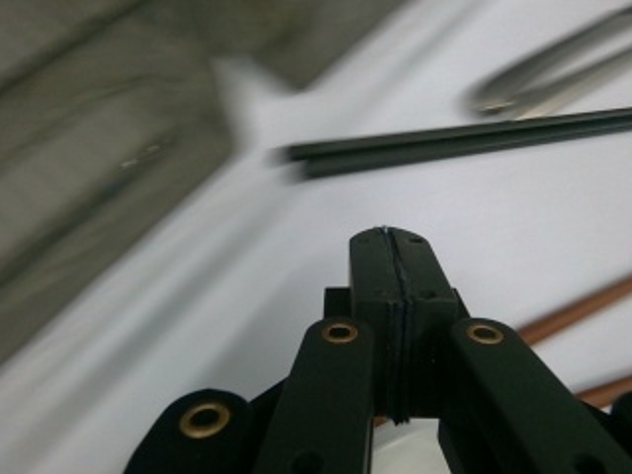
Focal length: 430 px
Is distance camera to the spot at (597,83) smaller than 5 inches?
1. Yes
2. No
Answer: 2
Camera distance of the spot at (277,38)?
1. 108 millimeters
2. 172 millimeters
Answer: 2
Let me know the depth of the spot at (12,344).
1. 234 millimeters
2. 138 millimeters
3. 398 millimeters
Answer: 2
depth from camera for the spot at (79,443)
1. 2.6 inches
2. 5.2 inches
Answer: 2
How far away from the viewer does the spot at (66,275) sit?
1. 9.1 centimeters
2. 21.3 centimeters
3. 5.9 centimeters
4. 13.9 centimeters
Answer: 4
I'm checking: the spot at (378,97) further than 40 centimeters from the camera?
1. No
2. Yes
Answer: 1
